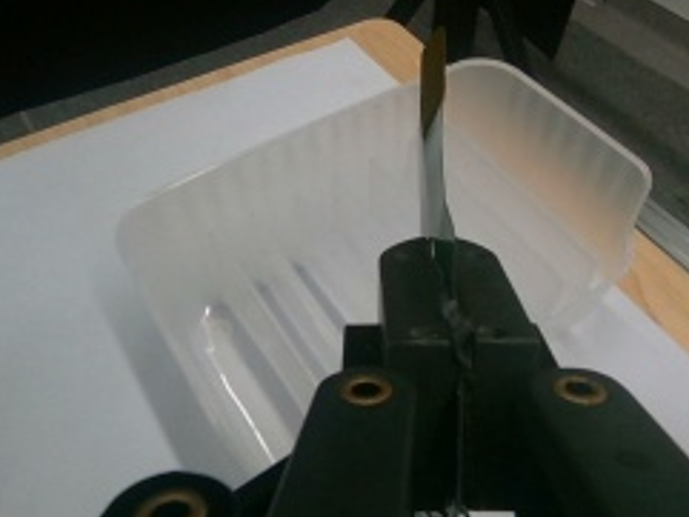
Pick the nearer of the point at (636, 135) and the point at (536, 215).
The point at (536, 215).
distance the point at (596, 41) and the point at (264, 247)
Roughly is fine.
1623 mm.
Find the bin. Give the pixel, then the depth in mm.
(247, 267), 361 mm
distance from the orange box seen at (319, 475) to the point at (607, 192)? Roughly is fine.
Not in this picture.
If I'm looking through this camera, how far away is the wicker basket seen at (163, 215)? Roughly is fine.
Not in view.
